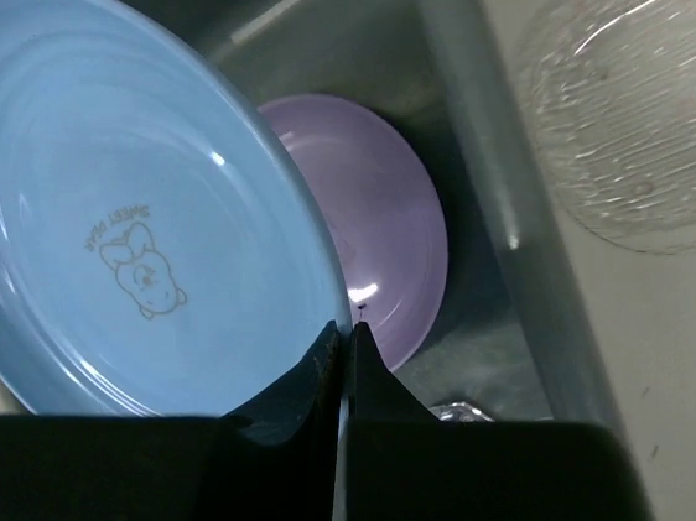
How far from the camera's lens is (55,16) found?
5.93 inches

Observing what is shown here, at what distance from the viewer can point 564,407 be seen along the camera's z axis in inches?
11.15

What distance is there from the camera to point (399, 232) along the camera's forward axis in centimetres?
30.0

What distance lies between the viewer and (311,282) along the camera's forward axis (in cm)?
15.3

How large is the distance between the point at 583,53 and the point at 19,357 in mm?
318

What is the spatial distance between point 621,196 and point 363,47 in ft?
0.586

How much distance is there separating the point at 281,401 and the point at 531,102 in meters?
0.247

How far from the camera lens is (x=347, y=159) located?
312mm

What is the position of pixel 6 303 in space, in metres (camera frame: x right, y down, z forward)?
(-0.153, 0.019, 0.221)

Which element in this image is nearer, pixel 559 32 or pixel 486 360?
pixel 559 32

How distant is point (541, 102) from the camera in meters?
0.269

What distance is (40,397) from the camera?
0.225 meters

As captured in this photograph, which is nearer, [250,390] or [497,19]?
[250,390]

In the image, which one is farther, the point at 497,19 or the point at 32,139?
the point at 497,19

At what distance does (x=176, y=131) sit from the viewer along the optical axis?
0.159m

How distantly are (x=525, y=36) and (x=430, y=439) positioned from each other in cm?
28.9

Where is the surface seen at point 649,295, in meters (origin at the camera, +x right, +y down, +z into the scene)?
(0.164, 0.019, 0.256)

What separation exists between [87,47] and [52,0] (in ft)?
0.046

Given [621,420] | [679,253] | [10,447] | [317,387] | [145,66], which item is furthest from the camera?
[621,420]

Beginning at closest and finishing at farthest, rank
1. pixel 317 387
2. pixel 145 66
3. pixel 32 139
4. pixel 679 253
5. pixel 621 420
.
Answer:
1. pixel 317 387
2. pixel 145 66
3. pixel 32 139
4. pixel 679 253
5. pixel 621 420

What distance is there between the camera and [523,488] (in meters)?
0.030

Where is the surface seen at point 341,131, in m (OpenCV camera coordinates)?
(-0.004, -0.081, 0.307)

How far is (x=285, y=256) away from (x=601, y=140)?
0.648ft
